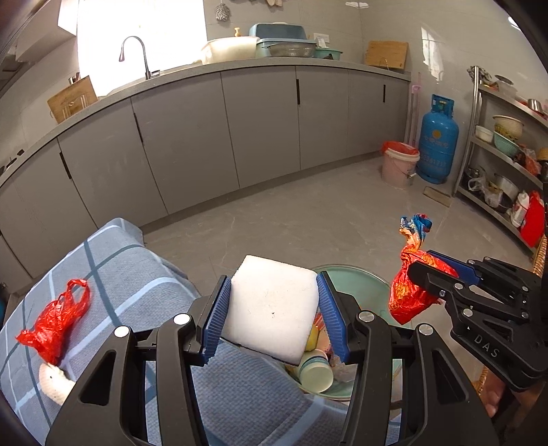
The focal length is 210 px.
**Question:** Depth to the white foam block located at (x=270, y=308), please. I need it in m.
**Answer:** 0.109

**Question:** What's the z-distance of the blue checked tablecloth located at (x=143, y=274) from the camera, in m?
**Answer:** 0.224

**Question:** nearer the camera? the pink bucket located at (x=398, y=165) or the point at (x=366, y=342)
**Answer:** point at (x=366, y=342)

**Question:** Which is closest to the camera between the sink tap located at (x=146, y=64) and the green basin located at (x=356, y=278)?
**Answer:** green basin

**Question:** So how far away from us is the point at (x=242, y=199) in this picture, in m?
**Answer:** 1.246

**Question:** Depth of the blue gas cylinder located at (x=438, y=140) from the viewer, in m?
**Answer:** 1.021

**Question:** camera to the point at (x=325, y=356) distance pls
I need it in m.
**Answer:** 0.335

**Question:** The point at (x=115, y=192) vs the point at (x=380, y=192): is the first one nearer the camera?
**Answer:** Yes.

